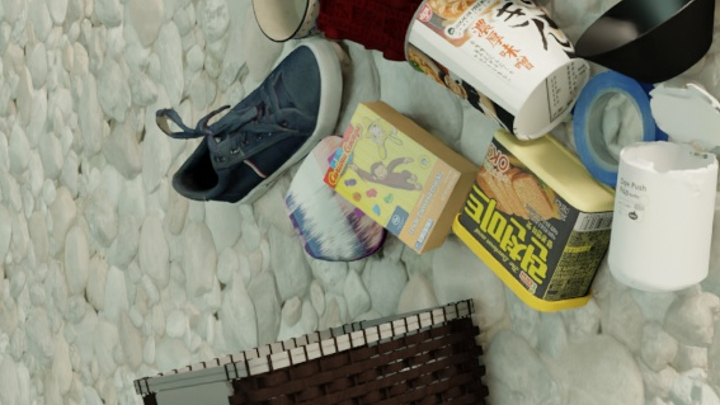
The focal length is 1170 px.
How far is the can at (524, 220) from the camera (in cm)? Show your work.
Opposite edges: (571, 152), (508, 287)
Real span ≈ 12.7 cm
Span in pixels = sqrt((571 - 508)^2 + (287 - 152)^2) = 149 px
Distance = focal length * real span / span in pixels = 1170 * 12.7 / 149 = 99.7 cm
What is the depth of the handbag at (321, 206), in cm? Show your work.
Opposite edges: (317, 143), (370, 256)
Real span ≈ 12.8 cm
Span in pixels = sqrt((370 - 317)^2 + (256 - 143)^2) = 125 px
Distance = focal length * real span / span in pixels = 1170 * 12.8 / 125 = 119.8 cm
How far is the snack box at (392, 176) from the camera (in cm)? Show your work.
Opposite edges: (344, 132), (458, 211)
Real span ≈ 13.2 cm
Span in pixels = sqrt((458 - 344)^2 + (211 - 132)^2) = 139 px
Distance = focal length * real span / span in pixels = 1170 * 13.2 / 139 = 111.1 cm
